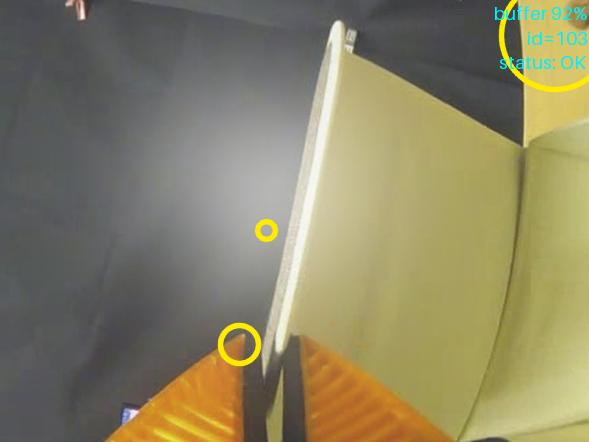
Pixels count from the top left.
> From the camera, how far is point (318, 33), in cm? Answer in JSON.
{"value_cm": 99.0}
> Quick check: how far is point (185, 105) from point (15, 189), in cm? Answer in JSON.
{"value_cm": 45.3}
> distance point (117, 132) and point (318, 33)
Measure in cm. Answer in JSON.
{"value_cm": 54.0}
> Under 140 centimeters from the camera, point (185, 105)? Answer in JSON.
{"value": true}
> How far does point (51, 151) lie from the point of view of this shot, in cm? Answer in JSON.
{"value_cm": 91.7}
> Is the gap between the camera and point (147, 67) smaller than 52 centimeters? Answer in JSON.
{"value": false}
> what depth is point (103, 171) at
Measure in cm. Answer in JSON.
{"value_cm": 91.9}
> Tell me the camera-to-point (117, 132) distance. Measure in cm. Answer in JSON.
{"value_cm": 93.4}
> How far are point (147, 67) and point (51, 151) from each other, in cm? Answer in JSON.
{"value_cm": 31.9}
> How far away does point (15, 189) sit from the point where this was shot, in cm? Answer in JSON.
{"value_cm": 89.7}
